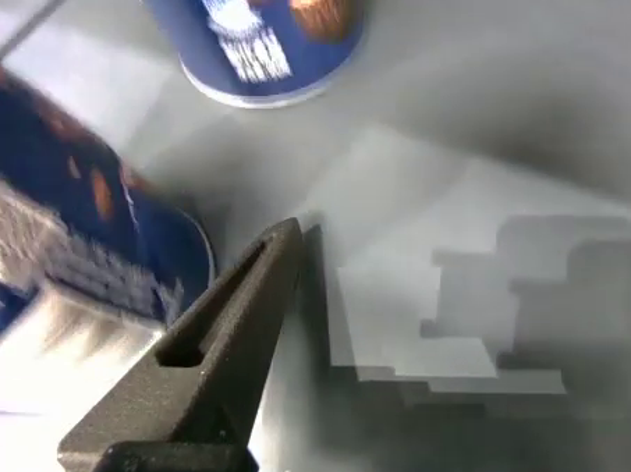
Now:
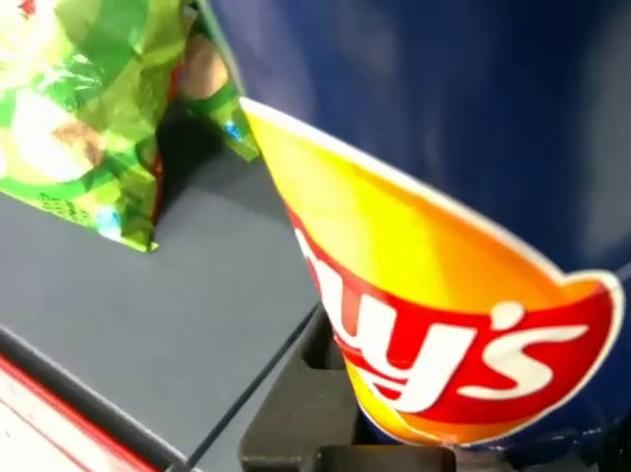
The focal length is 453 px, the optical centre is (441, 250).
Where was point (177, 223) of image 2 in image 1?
out of view
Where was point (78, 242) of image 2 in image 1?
out of view
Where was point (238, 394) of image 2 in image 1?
out of view
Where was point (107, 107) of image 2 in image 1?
out of view
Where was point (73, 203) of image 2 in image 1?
out of view
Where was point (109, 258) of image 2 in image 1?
out of view
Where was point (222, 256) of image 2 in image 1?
out of view
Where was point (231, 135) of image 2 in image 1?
out of view
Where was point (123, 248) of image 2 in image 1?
out of view
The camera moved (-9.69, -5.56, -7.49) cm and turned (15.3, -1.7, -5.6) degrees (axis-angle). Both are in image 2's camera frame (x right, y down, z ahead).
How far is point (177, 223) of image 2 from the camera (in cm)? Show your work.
Same point in image 1: out of view, so can't triangulate
Depth ≈ 30.5 cm
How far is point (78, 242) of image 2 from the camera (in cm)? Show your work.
Same point in image 1: out of view, so can't triangulate
Depth ≈ 29.2 cm
